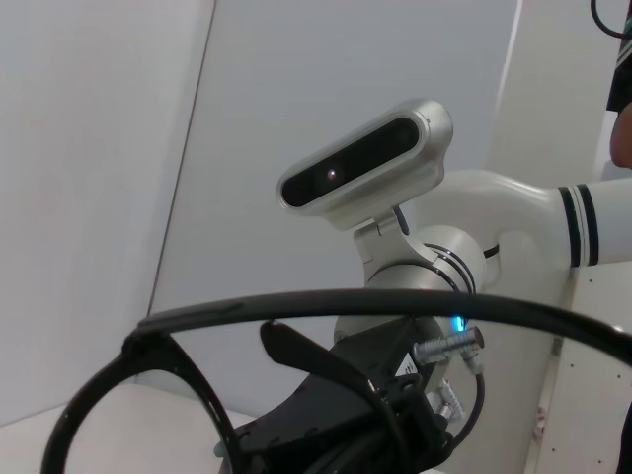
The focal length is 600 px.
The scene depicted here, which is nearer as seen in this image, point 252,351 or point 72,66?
point 72,66

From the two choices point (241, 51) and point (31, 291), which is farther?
point (241, 51)

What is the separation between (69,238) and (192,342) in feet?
0.807

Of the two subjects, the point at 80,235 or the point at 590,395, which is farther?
the point at 590,395

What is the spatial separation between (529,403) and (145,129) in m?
1.454

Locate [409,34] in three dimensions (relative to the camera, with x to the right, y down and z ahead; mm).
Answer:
(124, -255, 750)

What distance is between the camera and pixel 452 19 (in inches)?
29.18

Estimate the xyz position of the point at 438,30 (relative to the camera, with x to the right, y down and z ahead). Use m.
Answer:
(0.159, -0.258, 0.743)

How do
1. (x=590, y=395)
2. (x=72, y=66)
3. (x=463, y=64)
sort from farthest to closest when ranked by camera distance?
(x=590, y=395), (x=463, y=64), (x=72, y=66)

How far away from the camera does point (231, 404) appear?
30.25 inches

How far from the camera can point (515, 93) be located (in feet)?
5.292

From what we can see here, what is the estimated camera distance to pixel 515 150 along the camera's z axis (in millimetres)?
1613

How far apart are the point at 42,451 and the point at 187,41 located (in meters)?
0.495

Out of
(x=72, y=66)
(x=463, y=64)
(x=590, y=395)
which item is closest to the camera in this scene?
(x=72, y=66)

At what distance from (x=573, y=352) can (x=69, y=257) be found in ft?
4.992

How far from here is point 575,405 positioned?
1.688 metres

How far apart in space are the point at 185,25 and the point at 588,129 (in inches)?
48.30

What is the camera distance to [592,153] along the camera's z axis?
1597 mm

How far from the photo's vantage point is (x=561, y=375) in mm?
1733

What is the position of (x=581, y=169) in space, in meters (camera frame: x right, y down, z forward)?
(0.716, -0.186, 1.600)

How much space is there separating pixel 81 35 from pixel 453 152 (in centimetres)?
42.9

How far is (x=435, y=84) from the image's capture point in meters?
0.741

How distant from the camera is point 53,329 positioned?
604 mm
